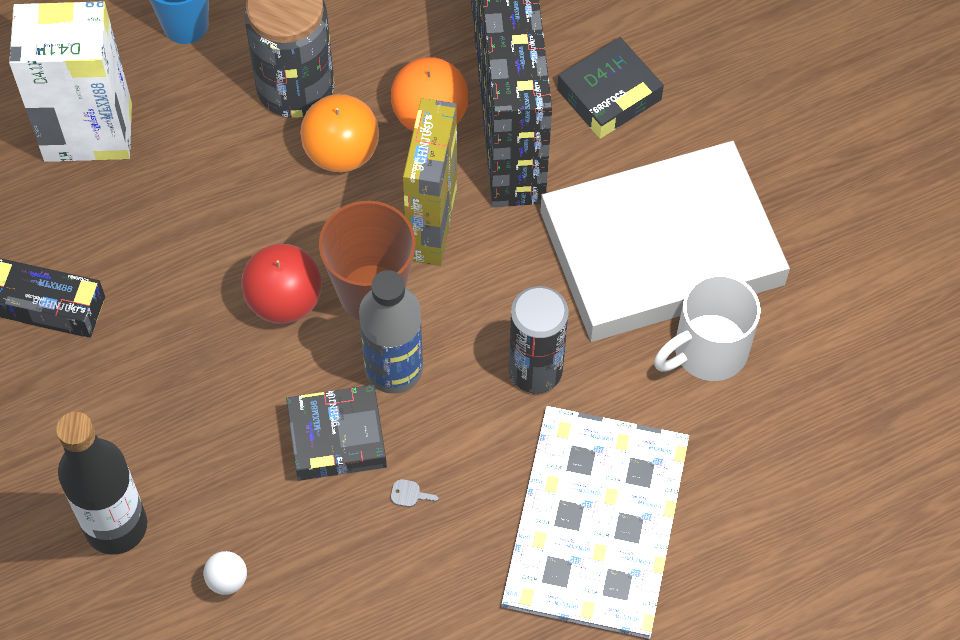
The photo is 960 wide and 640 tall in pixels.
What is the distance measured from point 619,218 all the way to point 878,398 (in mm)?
309

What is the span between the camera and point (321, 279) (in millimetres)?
2038

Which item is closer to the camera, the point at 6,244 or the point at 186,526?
the point at 186,526

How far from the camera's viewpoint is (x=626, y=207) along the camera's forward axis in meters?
2.078

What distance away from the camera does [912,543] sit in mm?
1964

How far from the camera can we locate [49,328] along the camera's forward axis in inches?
80.88

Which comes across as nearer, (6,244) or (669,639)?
(669,639)

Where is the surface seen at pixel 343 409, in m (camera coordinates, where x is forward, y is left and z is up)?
(1.991, 0.130, -0.085)

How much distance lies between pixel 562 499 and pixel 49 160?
25.16 inches

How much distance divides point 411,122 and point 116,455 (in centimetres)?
49.4

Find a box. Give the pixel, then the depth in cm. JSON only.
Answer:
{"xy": [660, 237], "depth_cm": 206.4}

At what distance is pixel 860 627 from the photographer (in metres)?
1.927

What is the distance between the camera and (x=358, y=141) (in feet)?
6.837

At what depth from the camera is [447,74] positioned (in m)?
2.108

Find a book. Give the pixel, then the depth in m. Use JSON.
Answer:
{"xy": [596, 522], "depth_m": 1.959}

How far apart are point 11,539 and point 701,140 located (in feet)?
2.625

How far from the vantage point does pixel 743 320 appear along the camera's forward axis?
2.038 metres

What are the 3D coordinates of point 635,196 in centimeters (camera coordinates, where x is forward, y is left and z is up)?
(208.4, -15.5, 12.3)
